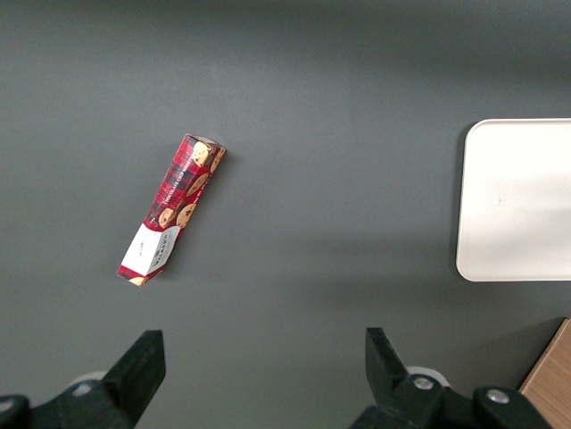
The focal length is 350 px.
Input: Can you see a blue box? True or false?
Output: False.
